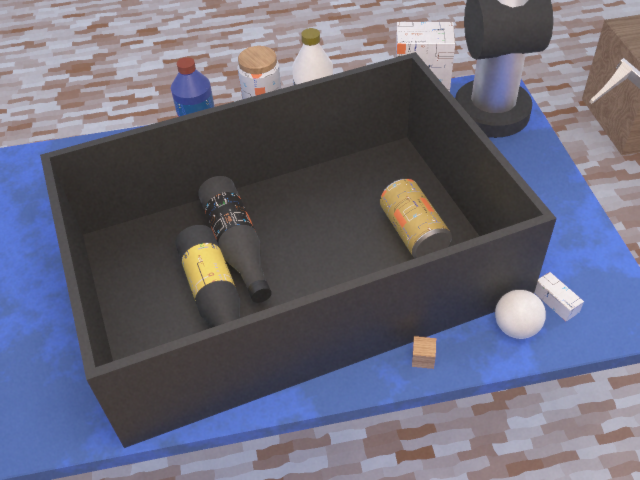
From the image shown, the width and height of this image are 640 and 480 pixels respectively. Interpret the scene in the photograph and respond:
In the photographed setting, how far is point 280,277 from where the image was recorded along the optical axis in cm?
109.2

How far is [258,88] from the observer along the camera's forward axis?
124.7cm

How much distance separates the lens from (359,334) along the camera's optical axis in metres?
0.943

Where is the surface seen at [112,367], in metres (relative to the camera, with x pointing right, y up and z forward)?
(-0.230, -0.141, 0.805)

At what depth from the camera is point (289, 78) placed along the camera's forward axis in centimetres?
265.5

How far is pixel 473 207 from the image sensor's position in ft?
3.670

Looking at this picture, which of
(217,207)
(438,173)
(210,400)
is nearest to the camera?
(210,400)

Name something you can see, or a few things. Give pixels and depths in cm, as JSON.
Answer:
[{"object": "cube", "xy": [424, 352], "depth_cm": 96.5}, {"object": "can", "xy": [414, 218], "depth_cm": 107.5}]

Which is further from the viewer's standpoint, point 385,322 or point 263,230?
point 263,230

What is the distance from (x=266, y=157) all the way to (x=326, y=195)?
0.117 metres

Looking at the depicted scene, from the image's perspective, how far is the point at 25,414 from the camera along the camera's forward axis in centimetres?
96.1

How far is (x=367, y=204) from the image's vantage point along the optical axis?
1184 millimetres

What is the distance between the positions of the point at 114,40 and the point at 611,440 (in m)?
2.274

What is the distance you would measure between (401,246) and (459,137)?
187 millimetres

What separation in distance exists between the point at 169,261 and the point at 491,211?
493 mm

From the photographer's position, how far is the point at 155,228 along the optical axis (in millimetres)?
1169

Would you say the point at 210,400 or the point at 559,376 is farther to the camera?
the point at 559,376

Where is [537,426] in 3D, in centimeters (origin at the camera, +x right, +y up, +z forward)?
(51.5, -44.2, 172.0)
